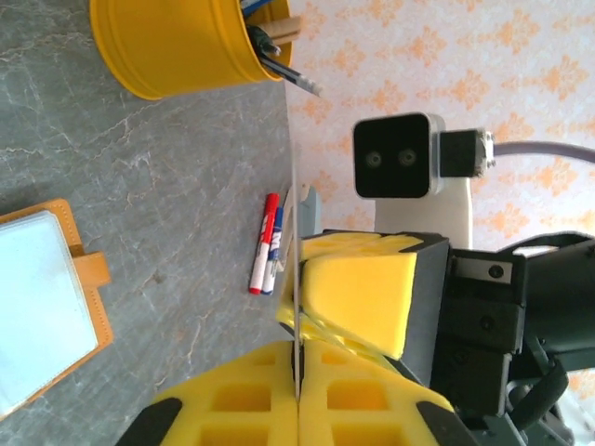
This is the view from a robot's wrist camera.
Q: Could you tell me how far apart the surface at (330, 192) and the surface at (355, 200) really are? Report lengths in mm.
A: 47
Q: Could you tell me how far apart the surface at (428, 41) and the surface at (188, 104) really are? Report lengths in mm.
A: 404
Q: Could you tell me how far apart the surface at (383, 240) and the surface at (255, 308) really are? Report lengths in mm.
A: 370
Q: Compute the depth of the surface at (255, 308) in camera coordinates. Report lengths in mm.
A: 491
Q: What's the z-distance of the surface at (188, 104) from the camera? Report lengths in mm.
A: 354
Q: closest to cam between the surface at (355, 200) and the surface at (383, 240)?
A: surface at (383, 240)
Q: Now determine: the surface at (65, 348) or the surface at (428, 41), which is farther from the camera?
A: surface at (428, 41)
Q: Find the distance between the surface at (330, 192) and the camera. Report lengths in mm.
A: 656
